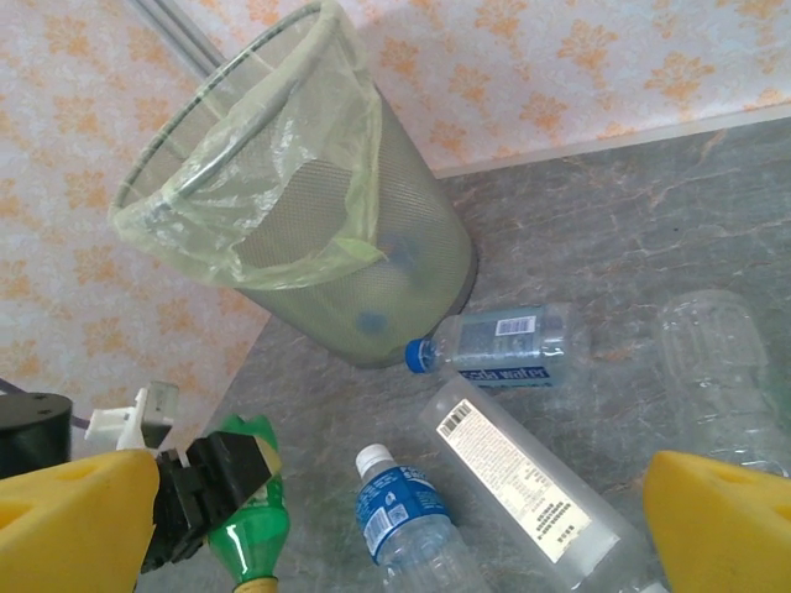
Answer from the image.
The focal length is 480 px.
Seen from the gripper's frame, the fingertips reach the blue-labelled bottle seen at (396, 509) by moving 0 centimetres left, 22 centimetres down and 17 centimetres forward.
